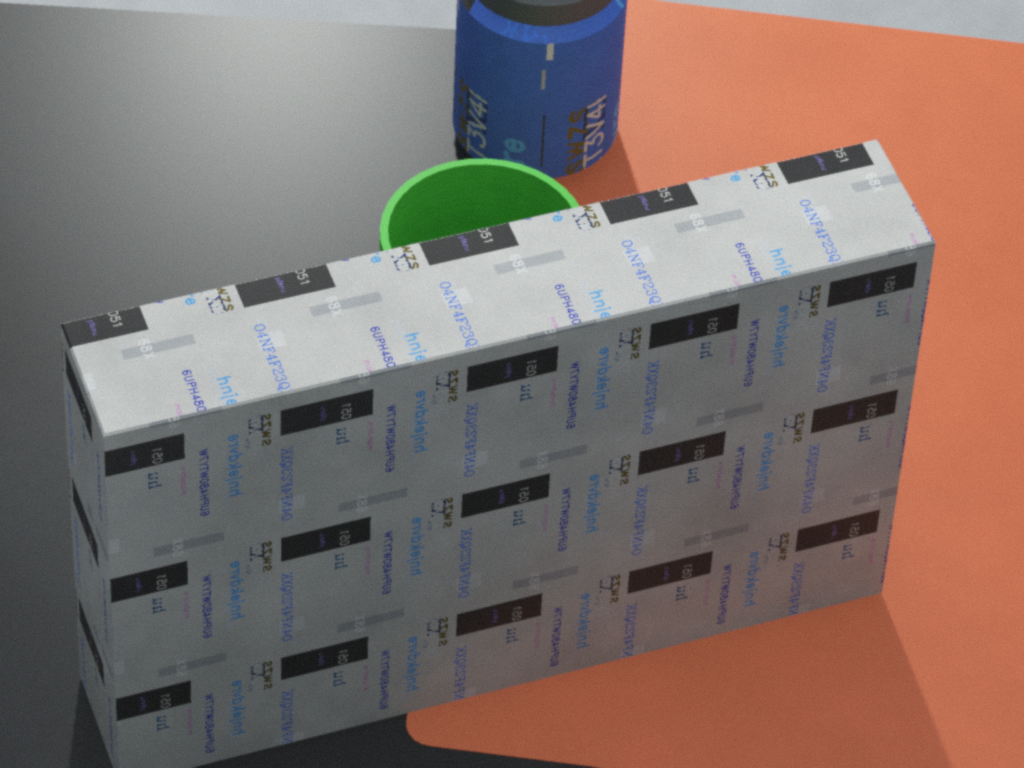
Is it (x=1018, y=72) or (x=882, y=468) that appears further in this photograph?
(x=1018, y=72)

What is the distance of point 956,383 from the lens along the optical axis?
5.878 ft

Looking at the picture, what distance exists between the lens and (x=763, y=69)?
75.14 inches

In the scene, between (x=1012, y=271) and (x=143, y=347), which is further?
(x=1012, y=271)

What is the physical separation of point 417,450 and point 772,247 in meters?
0.143

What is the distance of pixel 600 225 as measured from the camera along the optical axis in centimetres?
157.2

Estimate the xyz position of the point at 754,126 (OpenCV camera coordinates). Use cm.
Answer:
(10.2, -10.8, 188.5)

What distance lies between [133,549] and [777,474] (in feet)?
0.810

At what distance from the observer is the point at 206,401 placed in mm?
1510

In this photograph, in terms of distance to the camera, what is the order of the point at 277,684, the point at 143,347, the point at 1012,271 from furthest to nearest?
the point at 1012,271 → the point at 277,684 → the point at 143,347

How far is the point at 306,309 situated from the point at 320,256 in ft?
0.943

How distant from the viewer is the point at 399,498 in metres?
1.575

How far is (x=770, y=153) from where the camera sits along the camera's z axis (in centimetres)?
187.5

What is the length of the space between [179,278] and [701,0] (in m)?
1.056

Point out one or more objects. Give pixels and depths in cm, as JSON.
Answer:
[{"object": "box", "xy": [490, 455], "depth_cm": 157.5}]

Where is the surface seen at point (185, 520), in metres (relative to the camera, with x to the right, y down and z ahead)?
(-0.112, 0.047, 1.544)

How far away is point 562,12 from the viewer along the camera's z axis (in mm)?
1786

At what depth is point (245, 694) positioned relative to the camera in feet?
5.339
